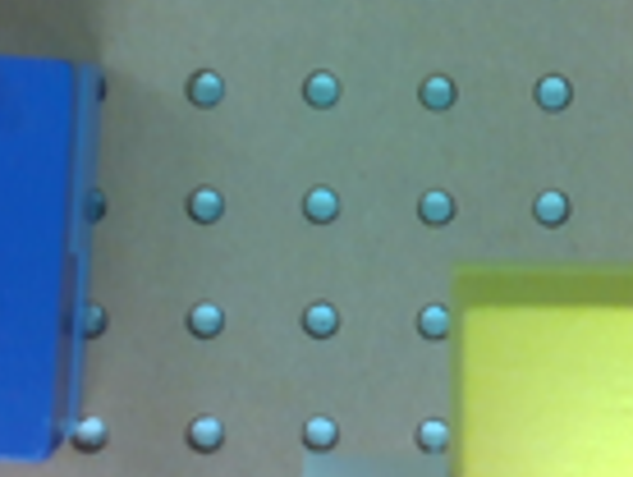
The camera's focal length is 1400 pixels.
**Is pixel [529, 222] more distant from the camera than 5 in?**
yes

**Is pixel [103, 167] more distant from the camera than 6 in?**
yes

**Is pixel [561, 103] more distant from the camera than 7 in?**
yes

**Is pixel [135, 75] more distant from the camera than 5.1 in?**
yes

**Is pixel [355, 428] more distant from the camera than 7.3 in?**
yes

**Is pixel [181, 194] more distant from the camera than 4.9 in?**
yes

